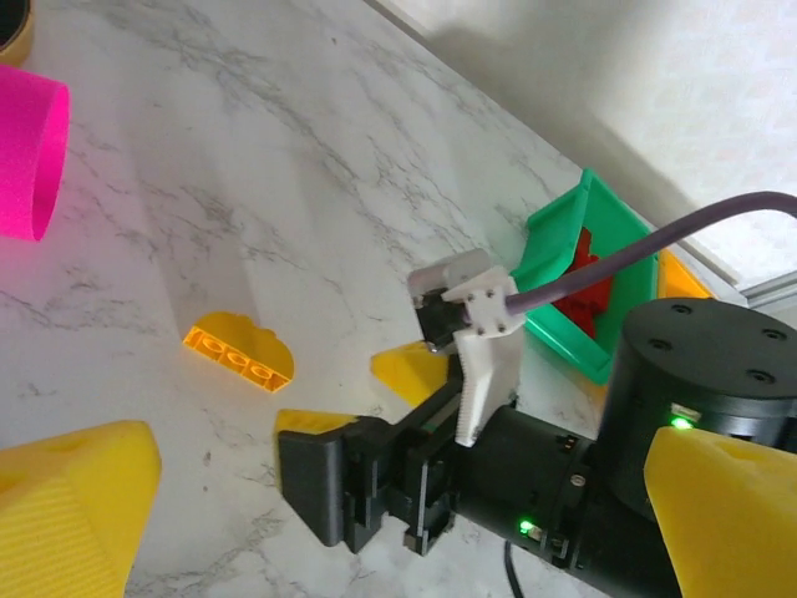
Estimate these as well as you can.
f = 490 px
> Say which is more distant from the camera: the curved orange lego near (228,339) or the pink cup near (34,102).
the curved orange lego
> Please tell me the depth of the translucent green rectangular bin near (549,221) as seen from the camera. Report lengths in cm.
49.9 centimetres
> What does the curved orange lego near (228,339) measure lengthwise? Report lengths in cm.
6.1 centimetres
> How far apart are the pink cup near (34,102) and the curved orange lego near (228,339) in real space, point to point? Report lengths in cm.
14.4 centimetres
